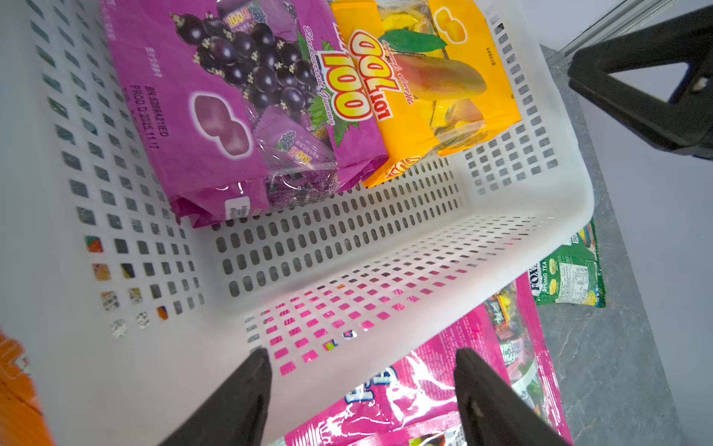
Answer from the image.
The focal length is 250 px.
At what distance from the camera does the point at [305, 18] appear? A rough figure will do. 17 centimeters or so.
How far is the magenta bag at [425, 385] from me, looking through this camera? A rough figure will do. The camera is 19 centimeters from the magenta bag at [425, 385].
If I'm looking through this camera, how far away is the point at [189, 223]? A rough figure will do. 17 centimeters or so.
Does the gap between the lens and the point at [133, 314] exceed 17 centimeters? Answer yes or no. No.
